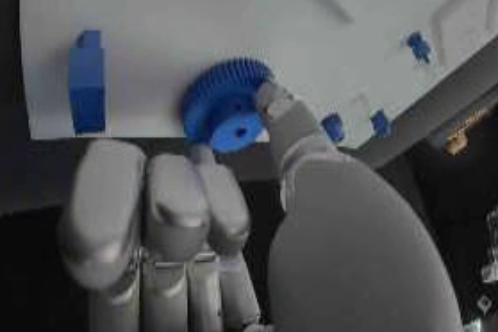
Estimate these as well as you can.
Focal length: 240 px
- The blue block seen at (90, 83) is where the blue gear has to end up. Which way does it move, left or right? Return JSON.
- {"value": "left"}
- Moving the blue gear so it sits at the blue block seen at (90, 83): farther from the camera, or closer to the camera? Return JSON.
- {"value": "closer"}
